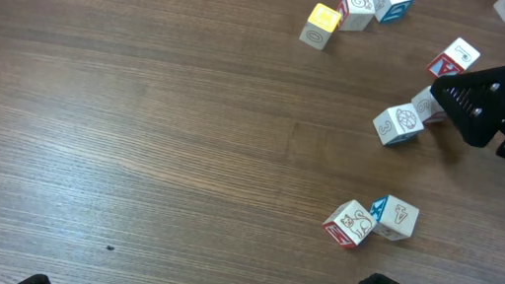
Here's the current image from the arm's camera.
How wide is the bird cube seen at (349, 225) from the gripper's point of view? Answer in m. 0.04 m
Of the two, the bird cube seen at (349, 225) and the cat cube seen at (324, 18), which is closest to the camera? The bird cube
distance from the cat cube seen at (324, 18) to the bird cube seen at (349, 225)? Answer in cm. 23 cm
